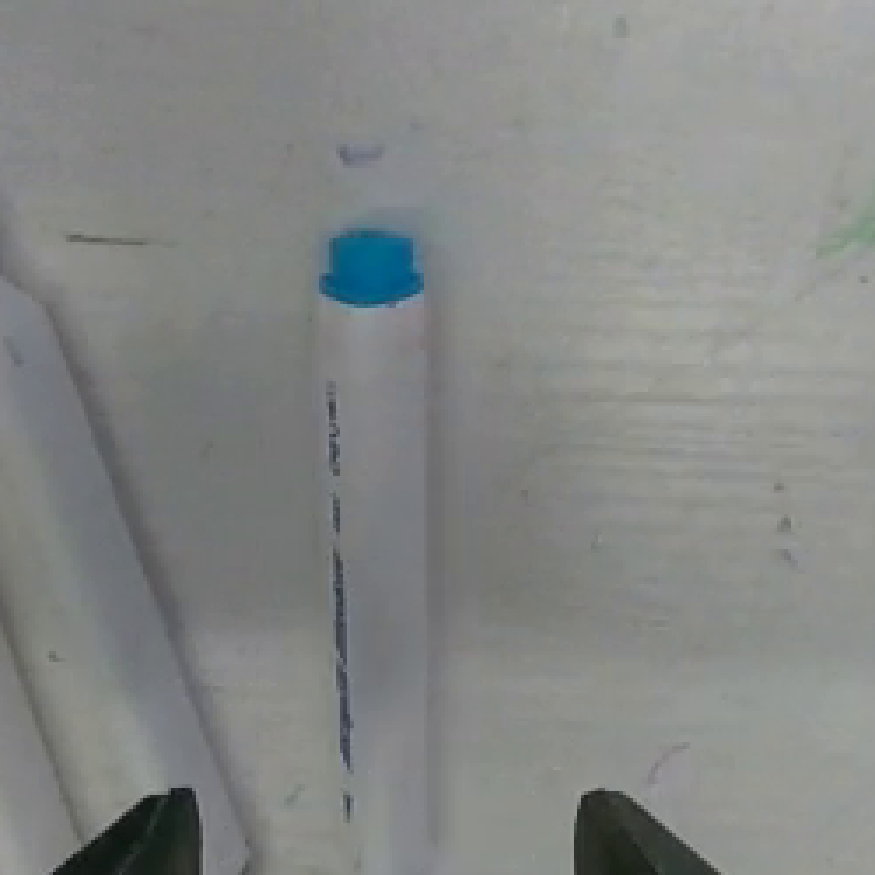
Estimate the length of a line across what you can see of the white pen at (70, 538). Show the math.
Real size ≈ 1.3 cm
Opposite edges: (39, 550), (124, 518)
Size in the image = √((124 − 39)² + (550 − 518)²) = 91 px
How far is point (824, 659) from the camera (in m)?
0.196
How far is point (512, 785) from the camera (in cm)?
20.4
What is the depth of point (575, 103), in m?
0.163
